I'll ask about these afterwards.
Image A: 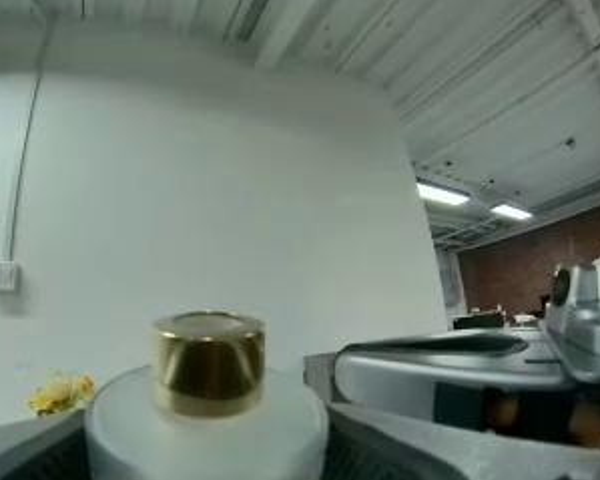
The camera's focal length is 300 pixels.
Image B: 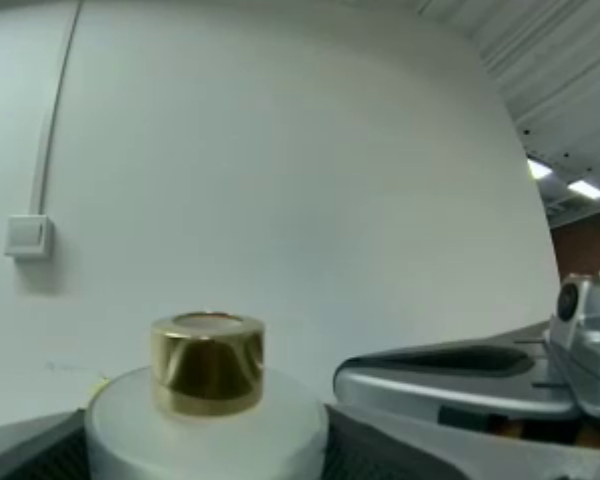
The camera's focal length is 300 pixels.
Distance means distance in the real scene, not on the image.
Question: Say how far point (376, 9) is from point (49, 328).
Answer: Close to 6 ft.

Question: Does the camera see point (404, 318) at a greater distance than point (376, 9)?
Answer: no

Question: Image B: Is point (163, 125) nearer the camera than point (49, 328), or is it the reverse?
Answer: Point (49, 328).

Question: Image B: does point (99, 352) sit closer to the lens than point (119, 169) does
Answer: yes

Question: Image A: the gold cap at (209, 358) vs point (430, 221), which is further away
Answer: It would be point (430, 221).

